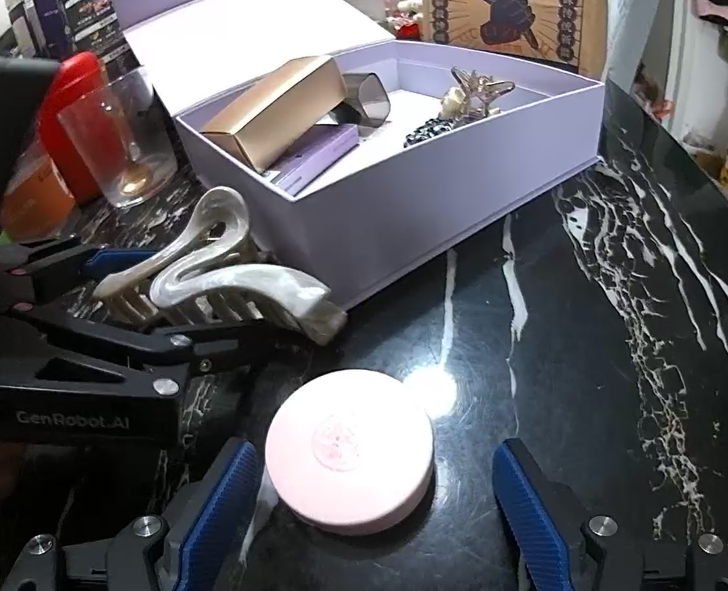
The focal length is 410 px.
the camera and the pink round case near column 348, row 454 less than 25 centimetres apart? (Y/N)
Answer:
Y
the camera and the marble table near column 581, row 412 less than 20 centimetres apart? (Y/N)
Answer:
Y
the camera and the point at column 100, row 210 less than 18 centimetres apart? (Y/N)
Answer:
N
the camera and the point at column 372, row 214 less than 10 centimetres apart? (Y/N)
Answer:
N
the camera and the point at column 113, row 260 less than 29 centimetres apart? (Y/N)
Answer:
Y
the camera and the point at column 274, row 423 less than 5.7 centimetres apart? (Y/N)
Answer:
N
